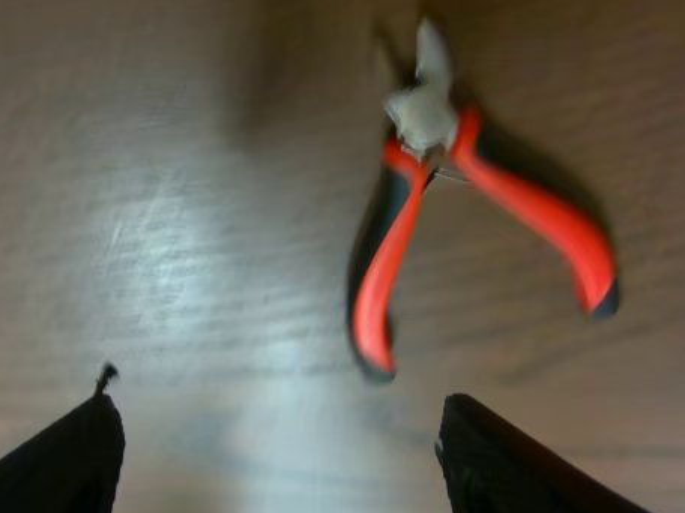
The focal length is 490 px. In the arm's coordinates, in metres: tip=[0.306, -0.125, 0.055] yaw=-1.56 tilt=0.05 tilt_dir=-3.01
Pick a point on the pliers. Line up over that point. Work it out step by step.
Pliers: pixel (437, 128)
Where the gripper would land: (277, 266)
Error right in the picture ≈ 0.041 m
Error up in the picture ≈ 0.047 m
Picture right, in the arm's axes = (cos(yaw), sin(yaw)) = (cos(-1.56), sin(-1.56)) = (0.011, -1.000)
Picture up, in the arm's axes = (-sin(yaw), cos(yaw)) = (1.000, 0.011)
Move = error right × picture right + error up × picture up = 0.041 × (0.011, -1.000) + 0.047 × (1.000, 0.011) = (0.047, -0.040) m
New position = tip + move = (0.306, -0.125) + (0.047, -0.040) = (0.353, -0.165) m
Length of the move = √(0.047² + (-0.040)²) = 0.062 m
Already lined up (within 0.02 m)? 0.062 ≥ 0.02, so no
